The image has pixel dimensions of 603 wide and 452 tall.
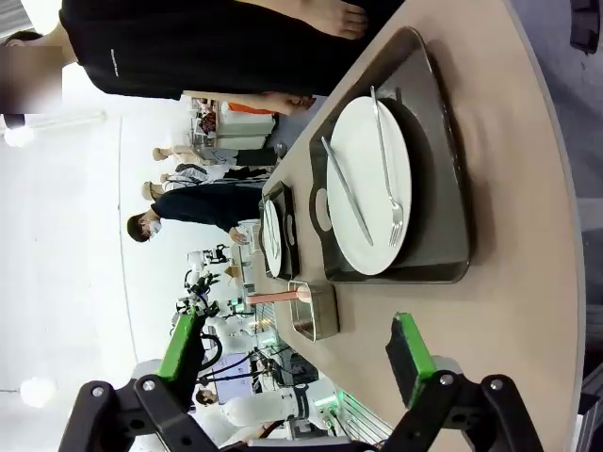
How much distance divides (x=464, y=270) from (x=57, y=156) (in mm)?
5042

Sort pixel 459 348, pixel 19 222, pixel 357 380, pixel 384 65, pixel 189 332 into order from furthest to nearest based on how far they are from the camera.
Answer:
pixel 19 222
pixel 357 380
pixel 384 65
pixel 459 348
pixel 189 332

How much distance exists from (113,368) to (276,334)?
3.249 metres

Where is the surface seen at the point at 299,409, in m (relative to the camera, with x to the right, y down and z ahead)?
(-0.012, 0.610, 1.076)

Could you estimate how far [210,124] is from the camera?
3.938 m

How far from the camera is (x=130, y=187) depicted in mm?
4135

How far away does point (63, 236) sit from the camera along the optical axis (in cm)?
379.4

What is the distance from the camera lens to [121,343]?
4.066 m

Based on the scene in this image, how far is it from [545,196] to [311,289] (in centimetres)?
50.6

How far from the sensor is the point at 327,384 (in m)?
1.143

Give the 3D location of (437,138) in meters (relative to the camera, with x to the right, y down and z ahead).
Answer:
(0.150, -0.105, 0.348)

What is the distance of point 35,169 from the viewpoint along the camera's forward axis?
3.624m

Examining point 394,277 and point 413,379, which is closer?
point 413,379

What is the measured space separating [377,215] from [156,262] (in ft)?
14.203

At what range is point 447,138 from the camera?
0.309 meters

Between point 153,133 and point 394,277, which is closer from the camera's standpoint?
point 394,277

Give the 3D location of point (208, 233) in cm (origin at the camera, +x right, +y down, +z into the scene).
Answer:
(-127.0, -0.4, 449.9)

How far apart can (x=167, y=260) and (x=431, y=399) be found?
15.187 feet

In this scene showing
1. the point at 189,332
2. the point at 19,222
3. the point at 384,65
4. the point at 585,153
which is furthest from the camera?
the point at 19,222

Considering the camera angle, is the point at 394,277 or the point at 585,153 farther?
the point at 585,153

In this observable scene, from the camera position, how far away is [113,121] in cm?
403.0

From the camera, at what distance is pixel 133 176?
4147mm

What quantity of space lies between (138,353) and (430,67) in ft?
16.053
